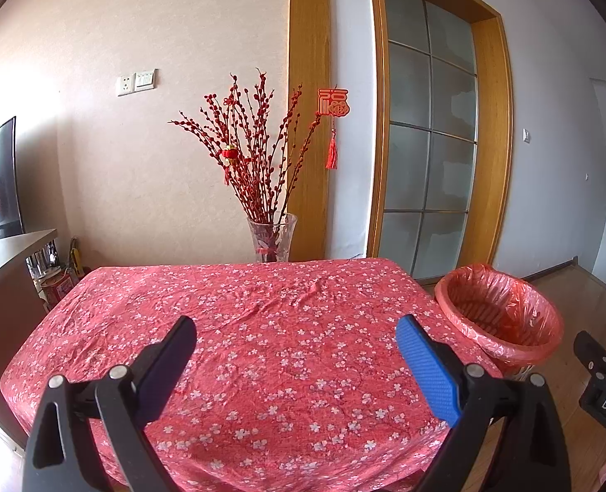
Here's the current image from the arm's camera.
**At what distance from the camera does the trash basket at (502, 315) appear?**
0.444 m

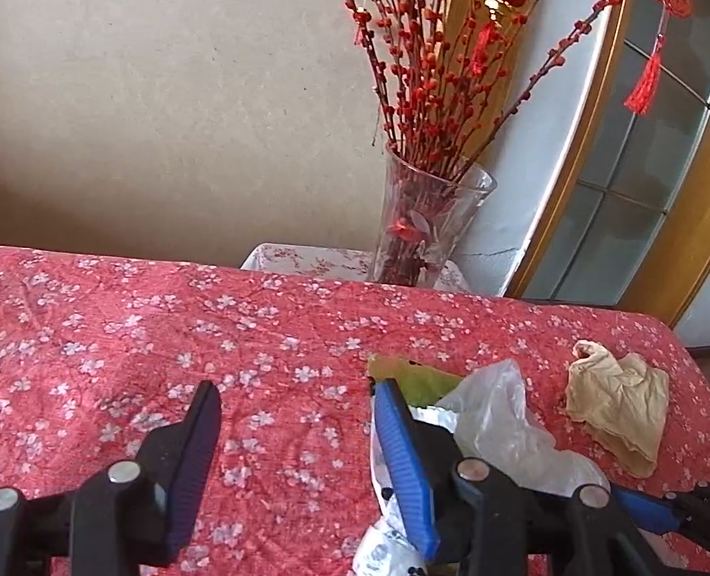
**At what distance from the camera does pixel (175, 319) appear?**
0.234 m

